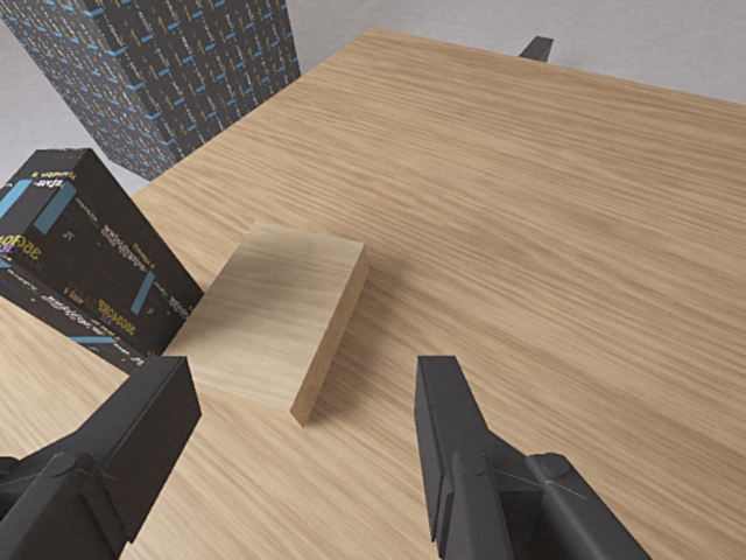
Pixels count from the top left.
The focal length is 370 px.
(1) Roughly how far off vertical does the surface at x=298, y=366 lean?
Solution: 90 degrees
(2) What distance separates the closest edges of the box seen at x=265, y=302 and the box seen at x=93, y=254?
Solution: 0.2 inches
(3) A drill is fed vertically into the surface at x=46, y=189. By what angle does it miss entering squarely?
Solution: 0 degrees
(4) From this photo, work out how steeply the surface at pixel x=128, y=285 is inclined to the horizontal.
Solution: 90 degrees
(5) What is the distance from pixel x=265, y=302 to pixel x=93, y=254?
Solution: 4.1 inches
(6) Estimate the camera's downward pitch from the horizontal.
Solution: 54 degrees
